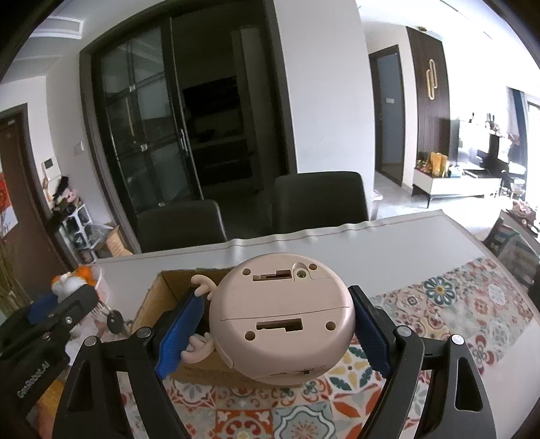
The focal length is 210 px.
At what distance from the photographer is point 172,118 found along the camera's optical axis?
124.8cm

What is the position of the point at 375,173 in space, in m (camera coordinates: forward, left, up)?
(3.218, -1.812, 0.820)

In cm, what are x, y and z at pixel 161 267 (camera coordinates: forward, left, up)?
(57.8, 33.9, -14.5)

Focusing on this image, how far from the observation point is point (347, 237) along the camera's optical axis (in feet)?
1.906

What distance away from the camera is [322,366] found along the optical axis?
0.231 feet

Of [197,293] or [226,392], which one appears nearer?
[197,293]

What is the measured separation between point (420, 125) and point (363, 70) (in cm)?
148.9

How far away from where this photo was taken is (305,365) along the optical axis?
0.068 metres

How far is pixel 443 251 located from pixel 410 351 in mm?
603

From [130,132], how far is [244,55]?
102.9 centimetres

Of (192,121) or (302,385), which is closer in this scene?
(302,385)

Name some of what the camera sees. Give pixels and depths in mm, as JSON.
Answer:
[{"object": "patterned tablecloth", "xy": [439, 304], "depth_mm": 315}, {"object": "bench", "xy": [388, 243], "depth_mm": 526}, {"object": "round pink toy", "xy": [281, 318], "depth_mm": 80}]

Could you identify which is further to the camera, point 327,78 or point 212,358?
point 327,78

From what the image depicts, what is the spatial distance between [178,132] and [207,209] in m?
0.958

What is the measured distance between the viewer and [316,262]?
103 millimetres

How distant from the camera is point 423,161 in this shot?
2039 millimetres

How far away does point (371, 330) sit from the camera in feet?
0.238

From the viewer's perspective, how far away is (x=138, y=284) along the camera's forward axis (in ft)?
1.699
